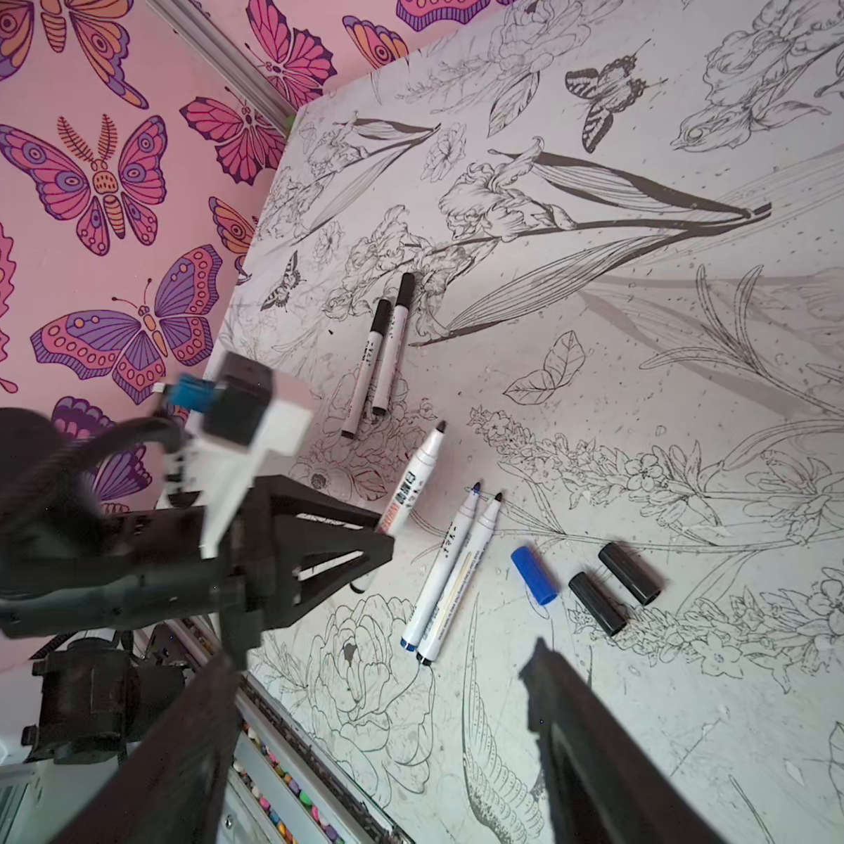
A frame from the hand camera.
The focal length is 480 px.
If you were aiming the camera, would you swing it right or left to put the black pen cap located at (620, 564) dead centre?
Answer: Right.
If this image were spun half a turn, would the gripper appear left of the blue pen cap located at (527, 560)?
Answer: No.
